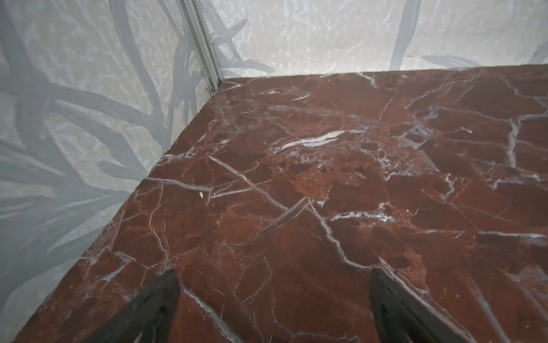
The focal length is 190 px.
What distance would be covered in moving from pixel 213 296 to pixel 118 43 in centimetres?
34.4

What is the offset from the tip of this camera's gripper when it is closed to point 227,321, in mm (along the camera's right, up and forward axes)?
(-34, -55, 51)

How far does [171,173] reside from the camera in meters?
0.260

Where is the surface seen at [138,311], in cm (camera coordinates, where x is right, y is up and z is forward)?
(-4.8, -4.7, 6.9)

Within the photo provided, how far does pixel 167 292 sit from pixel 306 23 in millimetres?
429

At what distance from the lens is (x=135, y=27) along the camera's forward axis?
0.299 m

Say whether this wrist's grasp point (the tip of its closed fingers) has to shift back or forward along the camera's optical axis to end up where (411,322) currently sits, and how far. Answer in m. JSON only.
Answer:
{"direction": "back", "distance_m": 0.029}

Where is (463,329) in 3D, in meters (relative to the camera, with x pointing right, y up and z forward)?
(0.122, -0.095, 0.123)

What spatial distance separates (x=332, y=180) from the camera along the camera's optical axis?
21.2 centimetres

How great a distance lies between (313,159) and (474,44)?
0.354 meters

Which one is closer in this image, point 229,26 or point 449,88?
point 449,88

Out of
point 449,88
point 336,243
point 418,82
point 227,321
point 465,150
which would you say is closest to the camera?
point 227,321

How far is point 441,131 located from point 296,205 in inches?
7.83

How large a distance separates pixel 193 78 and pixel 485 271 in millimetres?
507

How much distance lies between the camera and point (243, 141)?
0.280 metres

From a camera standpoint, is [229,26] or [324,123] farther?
[229,26]

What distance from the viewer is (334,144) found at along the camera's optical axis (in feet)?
0.813

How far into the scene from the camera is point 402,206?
0.596 ft

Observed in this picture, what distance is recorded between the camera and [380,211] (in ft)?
0.596

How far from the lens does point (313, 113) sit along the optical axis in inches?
11.72

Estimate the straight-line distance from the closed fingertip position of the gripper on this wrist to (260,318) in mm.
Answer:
72

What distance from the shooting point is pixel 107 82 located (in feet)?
0.886

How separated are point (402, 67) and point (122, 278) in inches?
20.29

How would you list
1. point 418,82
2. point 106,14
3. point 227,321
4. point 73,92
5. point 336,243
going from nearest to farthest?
1. point 227,321
2. point 336,243
3. point 73,92
4. point 106,14
5. point 418,82

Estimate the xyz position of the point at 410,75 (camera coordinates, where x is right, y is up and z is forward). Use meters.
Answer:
(0.231, 0.150, 0.324)

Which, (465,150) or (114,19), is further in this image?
(114,19)

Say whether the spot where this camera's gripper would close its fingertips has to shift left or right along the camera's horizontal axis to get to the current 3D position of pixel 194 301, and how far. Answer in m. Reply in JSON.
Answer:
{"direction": "left", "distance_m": 0.063}
